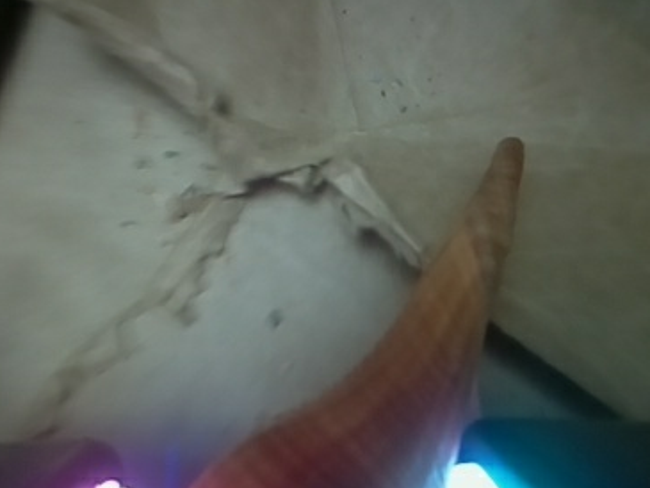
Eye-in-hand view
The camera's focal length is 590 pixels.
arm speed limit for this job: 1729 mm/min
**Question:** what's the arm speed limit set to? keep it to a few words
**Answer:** 1729 mm/min

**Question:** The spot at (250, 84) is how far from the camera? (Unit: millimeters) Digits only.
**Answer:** 85

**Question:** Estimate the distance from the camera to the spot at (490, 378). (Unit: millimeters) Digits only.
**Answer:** 86

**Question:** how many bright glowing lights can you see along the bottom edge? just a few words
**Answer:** two lights

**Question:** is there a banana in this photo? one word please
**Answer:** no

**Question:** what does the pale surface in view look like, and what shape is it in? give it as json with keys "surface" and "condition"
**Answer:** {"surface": "pale, off-white", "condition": "cracked or broken along jagged lines"}

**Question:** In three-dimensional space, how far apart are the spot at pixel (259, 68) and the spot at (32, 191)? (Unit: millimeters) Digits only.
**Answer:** 38

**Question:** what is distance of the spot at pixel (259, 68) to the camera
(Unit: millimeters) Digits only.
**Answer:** 86

